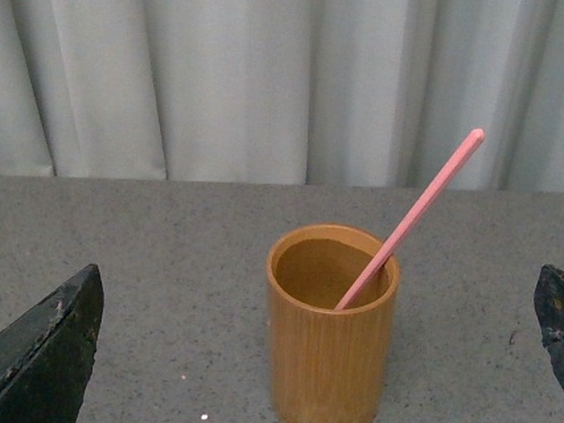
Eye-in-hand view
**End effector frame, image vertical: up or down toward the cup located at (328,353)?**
down

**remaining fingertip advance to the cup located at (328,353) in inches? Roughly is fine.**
5

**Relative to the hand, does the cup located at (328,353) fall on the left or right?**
right

